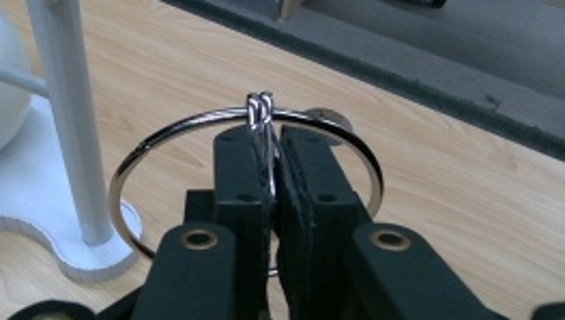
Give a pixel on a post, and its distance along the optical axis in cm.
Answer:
(61, 61), 18.5 cm
